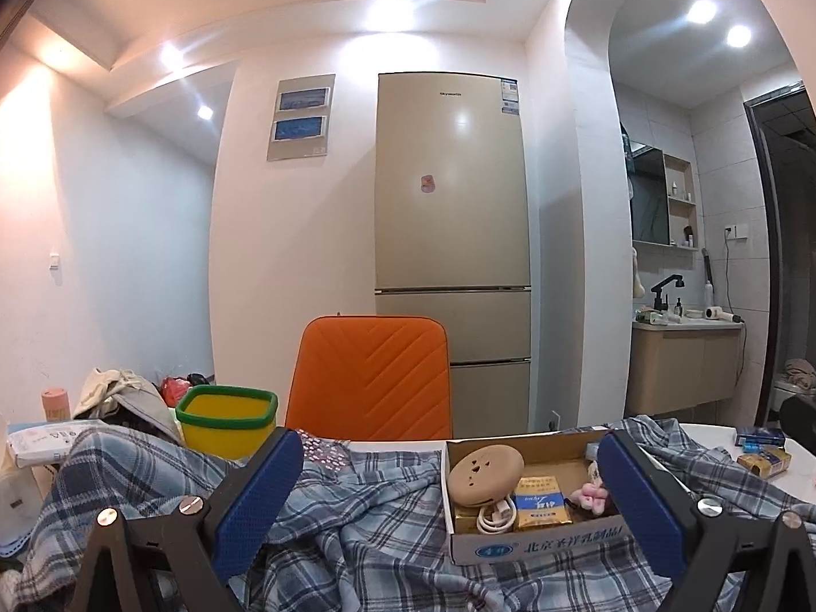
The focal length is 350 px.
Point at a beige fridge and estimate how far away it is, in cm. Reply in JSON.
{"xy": [452, 221], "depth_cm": 109.9}
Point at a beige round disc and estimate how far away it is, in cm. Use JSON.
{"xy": [486, 476], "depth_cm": 31.2}
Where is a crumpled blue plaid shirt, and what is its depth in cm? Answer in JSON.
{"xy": [369, 565], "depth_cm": 22.9}
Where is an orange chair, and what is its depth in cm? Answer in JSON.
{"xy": [371, 381], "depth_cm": 71.8}
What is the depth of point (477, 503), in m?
0.291
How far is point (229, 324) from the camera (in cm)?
151.4
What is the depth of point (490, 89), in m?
1.062
